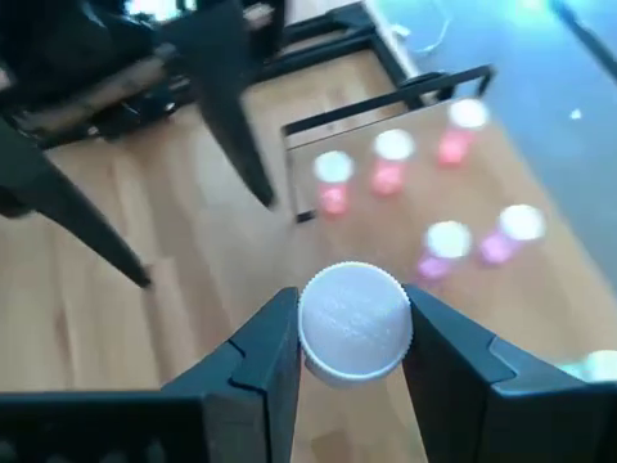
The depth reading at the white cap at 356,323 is 9.2 centimeters.
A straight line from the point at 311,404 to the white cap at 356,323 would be 37.8 centimeters long.
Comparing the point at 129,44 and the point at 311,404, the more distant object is the point at 311,404.
